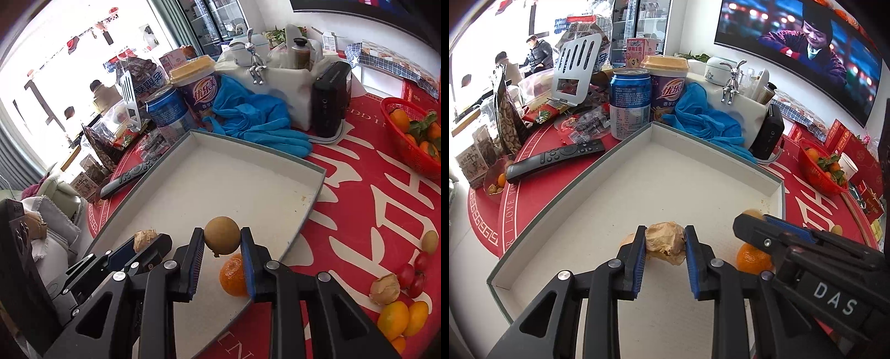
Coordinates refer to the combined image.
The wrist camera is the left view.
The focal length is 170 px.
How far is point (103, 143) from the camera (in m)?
0.367
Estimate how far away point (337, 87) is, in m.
0.142
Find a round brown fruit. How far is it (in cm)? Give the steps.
Location: (222, 239)
Endpoints: (219, 216), (226, 255)
Apparent span = √((226 − 219)² + (255 − 216)²) = 40 px
Physical span ≈ 2.8 cm
Distance = focal length × physical span / apparent span = 170 × 2.8 / 40 = 11.9 cm
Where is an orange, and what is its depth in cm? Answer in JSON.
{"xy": [233, 275], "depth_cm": 11.7}
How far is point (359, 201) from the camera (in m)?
0.141
